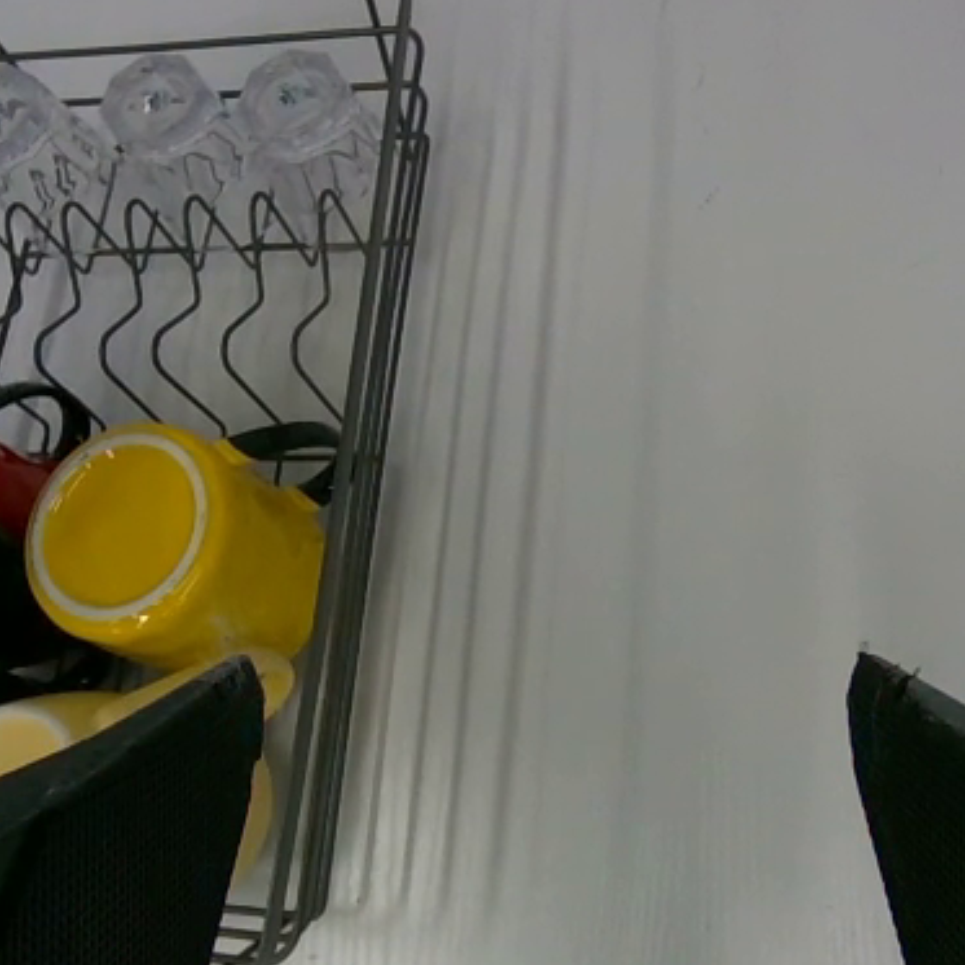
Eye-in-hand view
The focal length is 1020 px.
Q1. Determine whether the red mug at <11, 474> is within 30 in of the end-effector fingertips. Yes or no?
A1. Yes.

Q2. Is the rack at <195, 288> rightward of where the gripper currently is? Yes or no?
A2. No.

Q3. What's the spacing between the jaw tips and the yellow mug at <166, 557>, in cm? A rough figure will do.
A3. Approximately 24 cm.

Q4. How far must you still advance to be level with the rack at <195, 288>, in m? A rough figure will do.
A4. Approximately 0.31 m.

